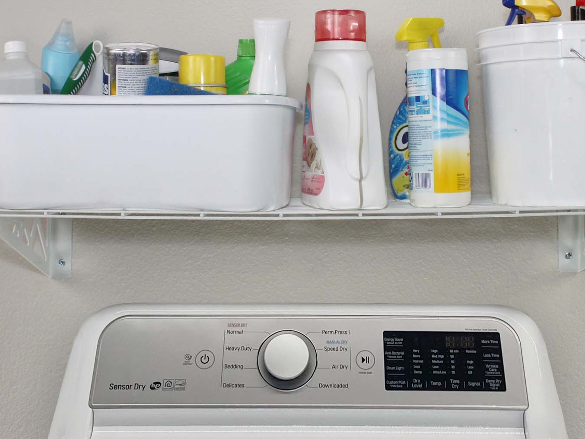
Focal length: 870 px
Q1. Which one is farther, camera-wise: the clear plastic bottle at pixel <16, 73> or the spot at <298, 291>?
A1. The spot at <298, 291>.

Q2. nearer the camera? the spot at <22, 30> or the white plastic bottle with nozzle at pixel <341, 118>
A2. The white plastic bottle with nozzle at pixel <341, 118>.

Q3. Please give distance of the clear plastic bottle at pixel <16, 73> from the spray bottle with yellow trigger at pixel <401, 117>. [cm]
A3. 55.3 cm.

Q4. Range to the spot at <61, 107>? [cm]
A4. 115.6 cm.

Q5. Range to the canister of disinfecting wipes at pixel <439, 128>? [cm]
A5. 119.4 cm.

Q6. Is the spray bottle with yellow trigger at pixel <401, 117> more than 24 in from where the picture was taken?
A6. Yes.

